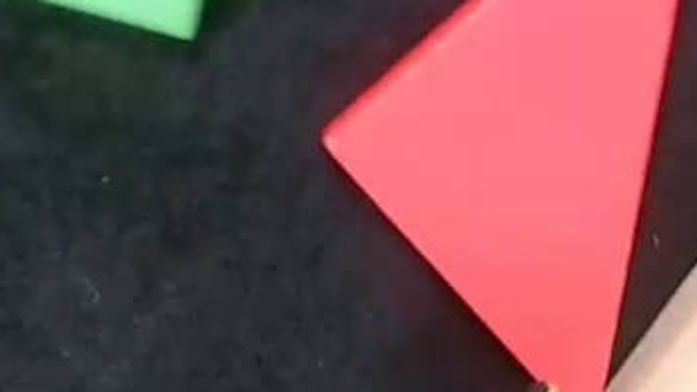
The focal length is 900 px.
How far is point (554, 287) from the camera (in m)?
0.156
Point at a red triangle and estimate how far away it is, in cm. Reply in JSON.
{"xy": [552, 164], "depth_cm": 14.9}
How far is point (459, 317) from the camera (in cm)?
16.3
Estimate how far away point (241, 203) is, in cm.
15.2
